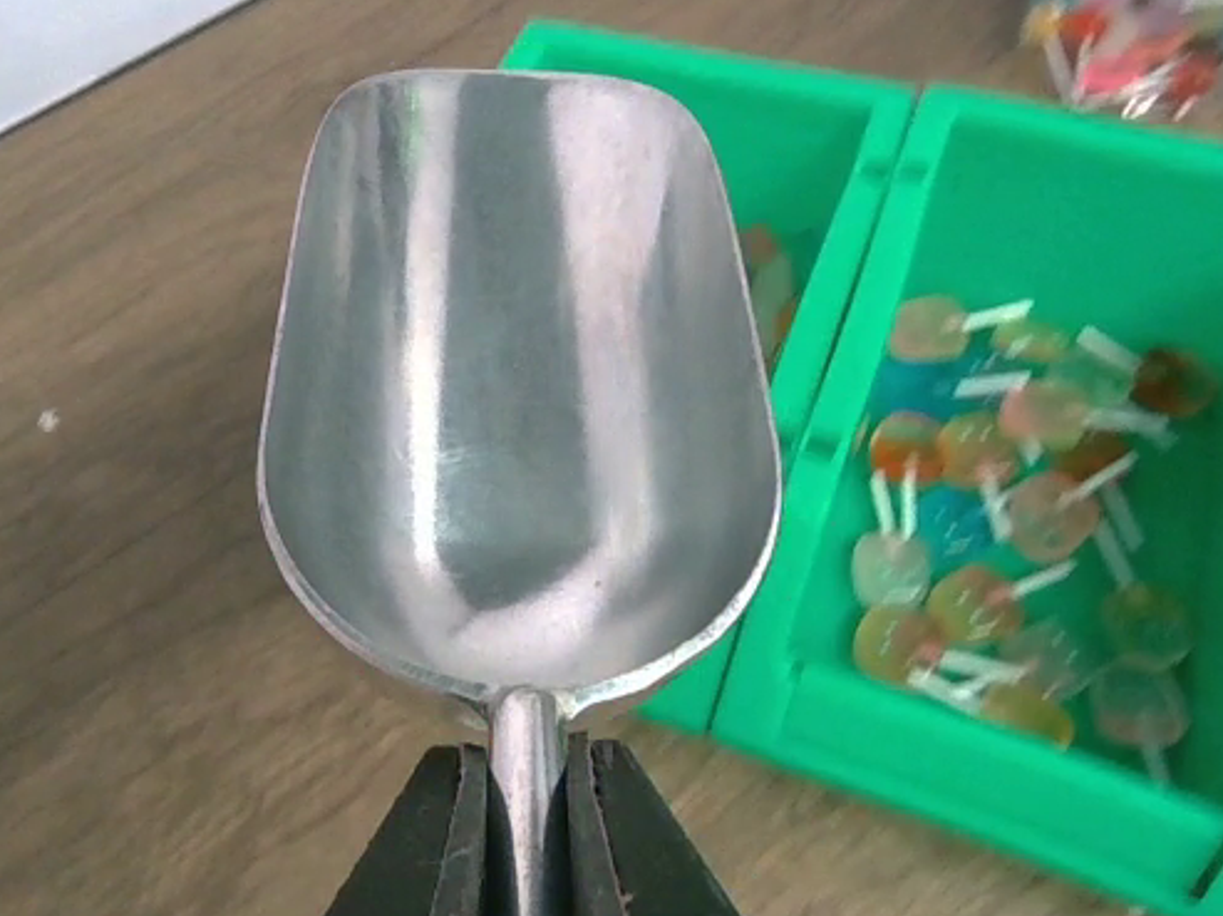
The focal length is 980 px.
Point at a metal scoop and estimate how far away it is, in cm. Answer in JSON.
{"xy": [522, 448], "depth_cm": 11.3}
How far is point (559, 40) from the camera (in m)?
0.299
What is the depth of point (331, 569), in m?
0.099
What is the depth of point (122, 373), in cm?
35.7
